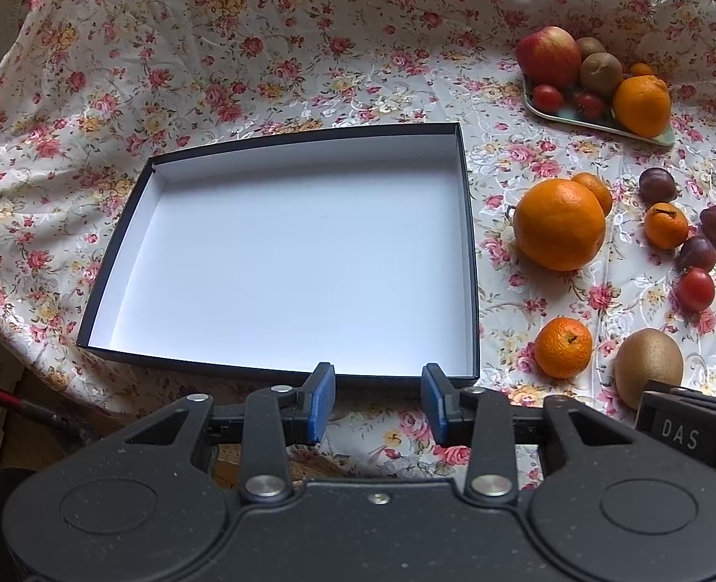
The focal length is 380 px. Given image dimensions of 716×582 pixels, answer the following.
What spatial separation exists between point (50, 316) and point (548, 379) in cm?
48.6

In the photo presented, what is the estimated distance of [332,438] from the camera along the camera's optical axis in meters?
0.233

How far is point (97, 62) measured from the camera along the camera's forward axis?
30.3 cm

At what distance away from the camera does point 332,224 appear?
310 millimetres

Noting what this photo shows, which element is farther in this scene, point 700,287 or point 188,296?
point 188,296

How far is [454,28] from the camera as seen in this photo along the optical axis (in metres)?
0.385

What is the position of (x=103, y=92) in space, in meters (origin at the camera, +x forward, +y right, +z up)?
(0.322, -0.293, 0.221)

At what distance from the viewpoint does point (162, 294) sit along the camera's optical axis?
0.313 metres

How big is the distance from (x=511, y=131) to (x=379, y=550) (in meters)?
0.373

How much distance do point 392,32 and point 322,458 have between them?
463mm

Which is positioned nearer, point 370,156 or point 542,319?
point 542,319

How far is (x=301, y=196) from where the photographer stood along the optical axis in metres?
0.330

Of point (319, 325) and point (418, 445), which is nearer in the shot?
point (418, 445)

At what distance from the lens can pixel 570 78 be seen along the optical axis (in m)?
0.311

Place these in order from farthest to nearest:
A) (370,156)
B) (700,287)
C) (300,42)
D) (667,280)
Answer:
(300,42) → (370,156) → (667,280) → (700,287)

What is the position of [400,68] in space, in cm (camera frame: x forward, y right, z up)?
(40.8, 4.9, 26.9)

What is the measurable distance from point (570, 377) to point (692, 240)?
0.533 feet

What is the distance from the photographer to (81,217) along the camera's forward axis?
34.6cm

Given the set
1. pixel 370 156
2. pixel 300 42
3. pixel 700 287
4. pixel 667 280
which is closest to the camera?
pixel 700 287

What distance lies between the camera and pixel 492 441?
73 mm

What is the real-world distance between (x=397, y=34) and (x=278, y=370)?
16.35 inches

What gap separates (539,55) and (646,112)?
0.125 metres

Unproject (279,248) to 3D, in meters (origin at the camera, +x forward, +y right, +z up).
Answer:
(0.310, -0.065, 0.035)
